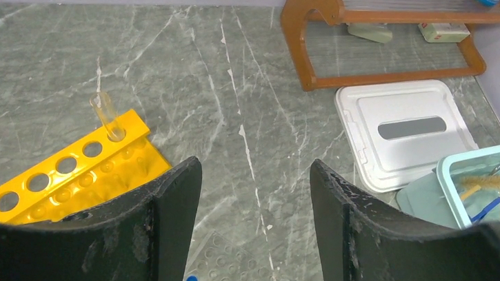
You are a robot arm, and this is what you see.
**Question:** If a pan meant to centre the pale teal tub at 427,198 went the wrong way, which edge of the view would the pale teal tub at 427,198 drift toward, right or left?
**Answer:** right

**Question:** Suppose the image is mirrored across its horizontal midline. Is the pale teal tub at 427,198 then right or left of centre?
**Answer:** right

